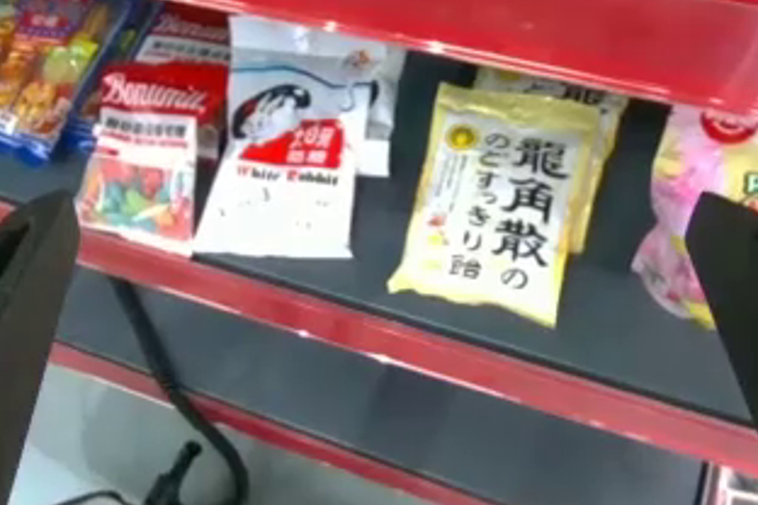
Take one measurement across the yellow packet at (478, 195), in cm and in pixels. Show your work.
True size ≈ 12.4 cm
Opposite edges: (420, 180), (571, 219)
Size in pixels = √((571 − 420)² + (219 − 180)²) = 156 px
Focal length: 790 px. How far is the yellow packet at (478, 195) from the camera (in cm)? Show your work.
Depth = focal length × true size / size in pixels = 790 × 12.4 / 156 = 62.8 cm
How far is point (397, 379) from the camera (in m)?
1.040
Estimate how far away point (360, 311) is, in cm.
64.8
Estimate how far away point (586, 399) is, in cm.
60.6
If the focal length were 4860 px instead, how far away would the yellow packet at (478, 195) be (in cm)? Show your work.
Depth = focal length × true size / size in pixels = 4860 × 12.4 / 156 = 386.3 cm
